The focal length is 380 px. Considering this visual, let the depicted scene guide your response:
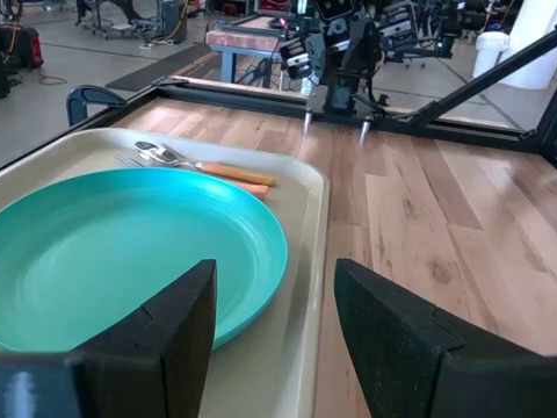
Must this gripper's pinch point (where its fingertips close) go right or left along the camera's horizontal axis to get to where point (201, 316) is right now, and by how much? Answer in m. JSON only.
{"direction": "left", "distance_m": 0.017}

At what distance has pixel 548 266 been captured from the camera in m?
0.409

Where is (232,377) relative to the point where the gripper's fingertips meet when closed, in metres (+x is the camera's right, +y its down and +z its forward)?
(-0.031, 0.090, 0.132)

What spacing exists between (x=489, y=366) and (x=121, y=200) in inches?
15.11

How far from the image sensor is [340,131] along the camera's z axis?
2.291 feet

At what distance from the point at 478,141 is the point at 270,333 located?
0.619 meters

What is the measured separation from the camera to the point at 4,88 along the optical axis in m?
3.116

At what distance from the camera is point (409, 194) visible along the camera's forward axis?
1.682 ft

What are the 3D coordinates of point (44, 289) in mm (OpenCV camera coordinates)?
(-186, 64, 281)

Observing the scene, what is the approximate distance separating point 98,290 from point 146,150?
0.778ft

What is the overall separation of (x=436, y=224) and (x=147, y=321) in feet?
1.436

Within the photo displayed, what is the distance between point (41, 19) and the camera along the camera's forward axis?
5200 millimetres

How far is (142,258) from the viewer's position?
32.2 cm

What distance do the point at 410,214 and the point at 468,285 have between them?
0.401ft

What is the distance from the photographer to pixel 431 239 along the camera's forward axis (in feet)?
1.389

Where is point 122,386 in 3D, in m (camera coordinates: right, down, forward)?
(-0.018, 0.021, 0.042)

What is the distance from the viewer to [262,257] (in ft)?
1.064

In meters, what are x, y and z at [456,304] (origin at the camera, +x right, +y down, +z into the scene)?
(0.154, 0.084, 0.340)

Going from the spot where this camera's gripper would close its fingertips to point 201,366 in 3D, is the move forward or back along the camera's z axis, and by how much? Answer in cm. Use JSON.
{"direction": "back", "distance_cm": 2.6}

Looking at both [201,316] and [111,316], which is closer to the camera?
[201,316]

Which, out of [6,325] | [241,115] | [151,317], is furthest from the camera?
[241,115]

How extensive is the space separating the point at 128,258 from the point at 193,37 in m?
5.604

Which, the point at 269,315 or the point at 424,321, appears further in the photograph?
the point at 269,315

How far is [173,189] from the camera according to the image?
0.398 m

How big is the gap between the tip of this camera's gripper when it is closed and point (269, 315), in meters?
0.194

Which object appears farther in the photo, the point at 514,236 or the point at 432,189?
the point at 432,189

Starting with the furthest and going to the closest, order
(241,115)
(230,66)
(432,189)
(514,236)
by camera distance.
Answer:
(230,66), (241,115), (432,189), (514,236)
